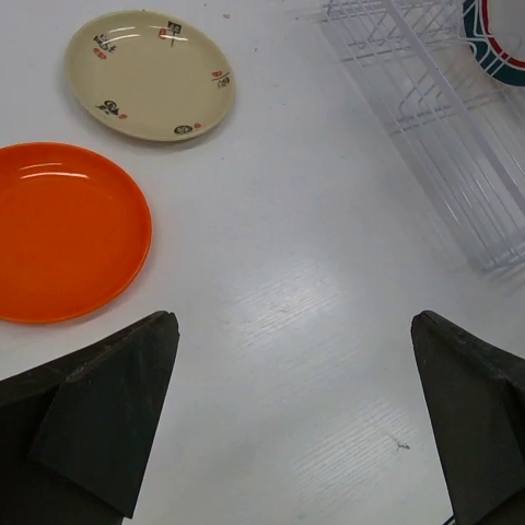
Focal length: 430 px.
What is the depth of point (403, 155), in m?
0.489
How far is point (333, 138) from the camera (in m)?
0.464
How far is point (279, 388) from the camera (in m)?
0.353
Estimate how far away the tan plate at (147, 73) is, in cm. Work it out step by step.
True size ≈ 14.8 cm
Opposite edges: (68, 76), (232, 76)
Apparent size = 232 - 68 = 164 px
Depth = focal length * true size / apparent size = 430 * 14.8 / 164 = 38.8 cm
